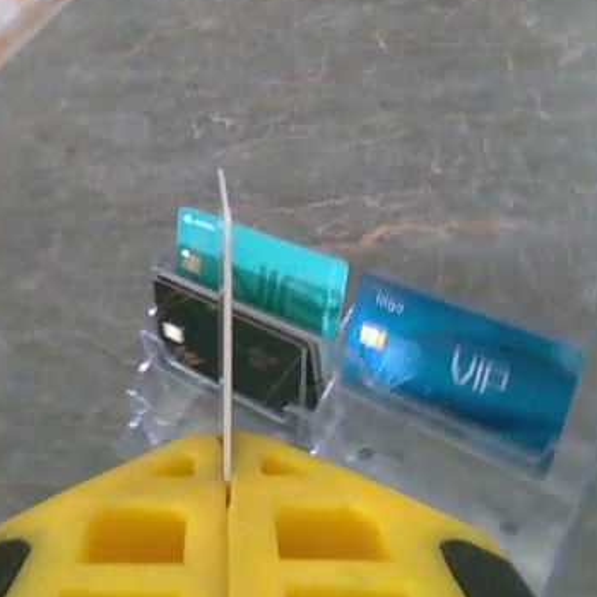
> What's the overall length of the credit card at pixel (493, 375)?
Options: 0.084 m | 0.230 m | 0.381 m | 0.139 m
0.084 m
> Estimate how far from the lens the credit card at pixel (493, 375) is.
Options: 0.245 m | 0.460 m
0.245 m
